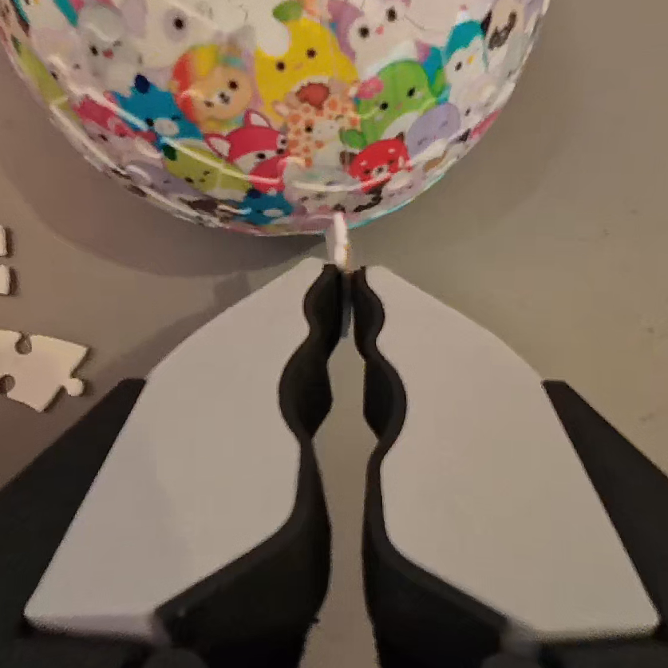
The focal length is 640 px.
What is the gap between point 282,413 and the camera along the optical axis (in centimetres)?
8.8

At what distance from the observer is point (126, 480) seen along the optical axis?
7.9 centimetres

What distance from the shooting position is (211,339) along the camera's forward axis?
10.3 centimetres

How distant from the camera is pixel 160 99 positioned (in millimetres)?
116

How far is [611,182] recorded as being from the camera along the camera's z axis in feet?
0.76
